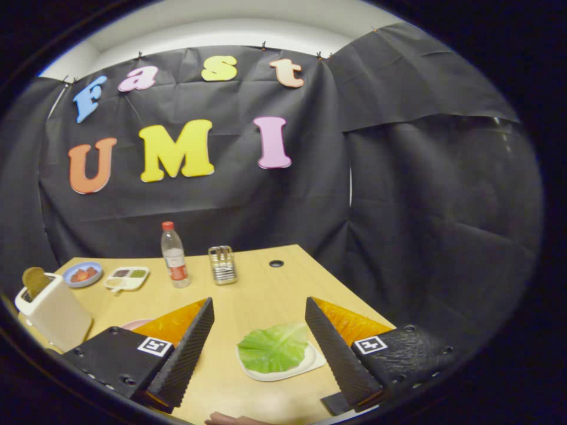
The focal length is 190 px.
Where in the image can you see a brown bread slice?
[35,280]

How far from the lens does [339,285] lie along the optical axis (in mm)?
509

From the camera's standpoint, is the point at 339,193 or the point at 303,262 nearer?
the point at 303,262

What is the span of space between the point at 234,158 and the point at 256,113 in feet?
0.993

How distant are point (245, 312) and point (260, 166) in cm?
71.6

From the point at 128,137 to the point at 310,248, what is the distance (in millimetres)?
1185

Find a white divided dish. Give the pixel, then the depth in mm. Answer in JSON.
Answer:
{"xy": [127, 277], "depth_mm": 448}

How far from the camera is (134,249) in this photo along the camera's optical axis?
0.708m

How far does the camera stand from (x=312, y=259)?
692 mm

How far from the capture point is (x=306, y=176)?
0.957 meters

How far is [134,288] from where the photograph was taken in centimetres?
40.9

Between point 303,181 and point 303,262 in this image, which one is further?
point 303,181

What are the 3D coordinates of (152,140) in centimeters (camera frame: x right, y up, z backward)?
(-61.3, 40.6, -68.1)

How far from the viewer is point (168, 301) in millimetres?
407

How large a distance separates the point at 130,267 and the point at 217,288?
0.379 m

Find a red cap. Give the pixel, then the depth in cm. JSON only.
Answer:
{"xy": [168, 226], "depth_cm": 45.3}

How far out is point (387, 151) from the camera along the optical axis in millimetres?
706

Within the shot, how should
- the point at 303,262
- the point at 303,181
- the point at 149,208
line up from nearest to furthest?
the point at 303,262 → the point at 149,208 → the point at 303,181

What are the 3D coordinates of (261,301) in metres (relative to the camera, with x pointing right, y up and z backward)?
(-0.053, -0.274, -0.459)

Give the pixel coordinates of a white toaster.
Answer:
[53,310]

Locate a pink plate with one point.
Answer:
(135, 324)

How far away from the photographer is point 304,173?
0.953 metres

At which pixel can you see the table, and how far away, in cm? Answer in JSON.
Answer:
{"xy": [259, 283], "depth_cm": 54.8}
